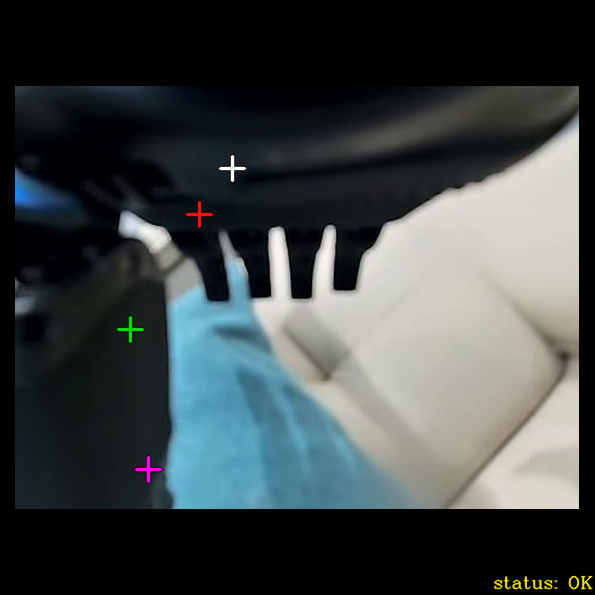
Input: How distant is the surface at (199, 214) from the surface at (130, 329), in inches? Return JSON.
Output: {"value_in": 1.0}
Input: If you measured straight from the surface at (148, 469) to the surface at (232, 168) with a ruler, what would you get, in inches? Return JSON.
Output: {"value_in": 2.5}
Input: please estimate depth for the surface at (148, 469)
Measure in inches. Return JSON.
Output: {"value_in": 3.0}
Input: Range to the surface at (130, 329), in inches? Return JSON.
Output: {"value_in": 2.6}
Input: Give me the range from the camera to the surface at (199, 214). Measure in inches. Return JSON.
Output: {"value_in": 2.6}
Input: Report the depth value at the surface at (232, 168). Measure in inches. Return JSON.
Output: {"value_in": 2.1}
